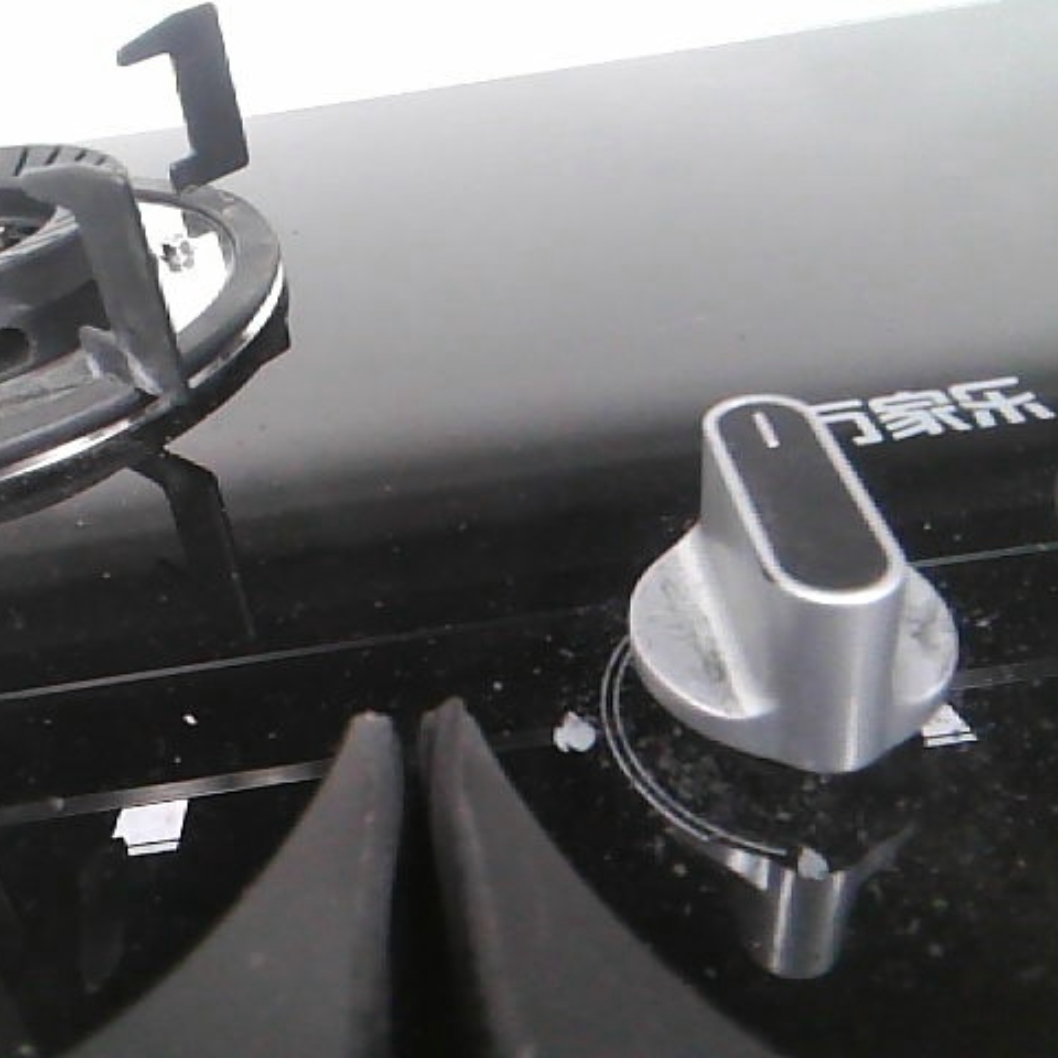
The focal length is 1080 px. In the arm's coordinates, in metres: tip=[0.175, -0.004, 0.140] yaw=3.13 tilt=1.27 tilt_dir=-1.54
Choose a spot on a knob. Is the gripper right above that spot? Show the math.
Knob: at (796, 583)
Going straight down, the gripper lands at: (432, 950)
Gap right in the picture ≈ 0.047 m
Gap up in the picture ≈ 0.023 m
Picture right, in the arm's axes = (cos(yaw), sin(yaw)) = (cos(3.13), sin(3.13)) = (-1.000, 0.012)
Picture up, in the arm's axes = (-sin(yaw), cos(yaw)) = (-0.012, -1.000)
Move = gap right × picture right + gap up × picture up = 0.047 × (-1.000, 0.012) + 0.023 × (-0.012, -1.000) = (-0.047, -0.022) m
New position = tip + move = (0.175, -0.004) + (-0.047, -0.022) = (0.128, -0.026) m
Length of the move = √((-0.047)² + (-0.022)²) = 0.052 m
Lined up (within 0.02 m)? 0.052 ≥ 0.02, so no
